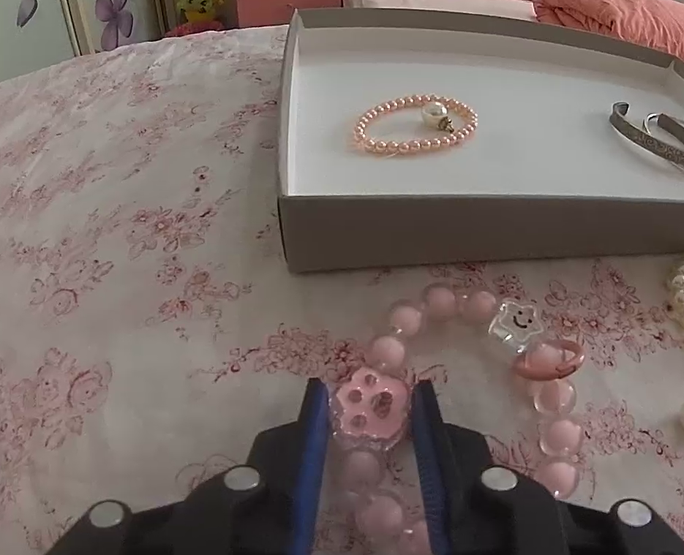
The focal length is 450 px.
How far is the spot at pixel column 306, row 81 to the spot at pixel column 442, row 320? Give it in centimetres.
18.0 centimetres
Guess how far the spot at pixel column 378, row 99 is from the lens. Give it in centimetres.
23.9 centimetres
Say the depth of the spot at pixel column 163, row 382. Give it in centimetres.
13.1 centimetres
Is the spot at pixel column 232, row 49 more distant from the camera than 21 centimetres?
yep
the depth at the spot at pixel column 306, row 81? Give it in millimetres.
254 millimetres
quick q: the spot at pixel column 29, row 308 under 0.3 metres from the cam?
yep
